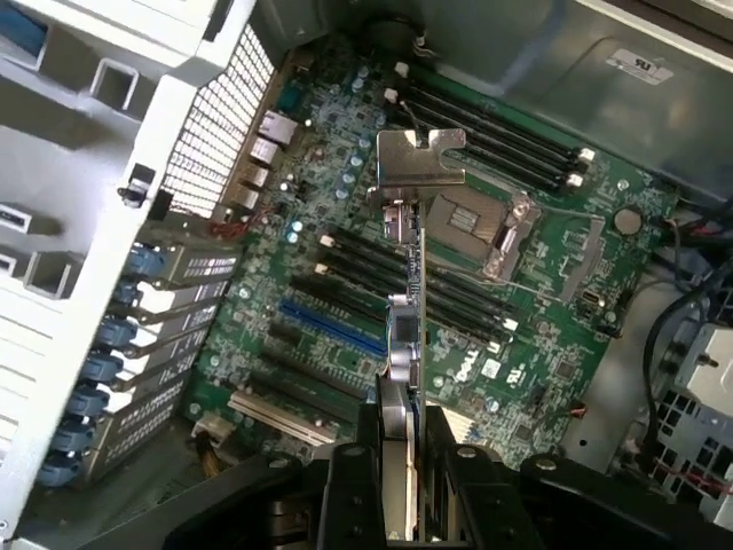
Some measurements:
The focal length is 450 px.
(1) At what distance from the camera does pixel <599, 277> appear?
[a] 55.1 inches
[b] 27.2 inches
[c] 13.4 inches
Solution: [c]
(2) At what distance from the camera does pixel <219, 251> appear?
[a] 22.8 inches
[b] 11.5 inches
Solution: [b]
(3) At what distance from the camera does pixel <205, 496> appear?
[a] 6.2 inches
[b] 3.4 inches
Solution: [b]
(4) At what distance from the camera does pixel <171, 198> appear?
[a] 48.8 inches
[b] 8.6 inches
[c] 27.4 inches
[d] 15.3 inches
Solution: [b]
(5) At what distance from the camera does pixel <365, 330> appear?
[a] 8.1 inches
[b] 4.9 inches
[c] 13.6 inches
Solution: [c]
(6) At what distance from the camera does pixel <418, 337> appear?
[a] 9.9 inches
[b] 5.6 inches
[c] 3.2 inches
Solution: [b]
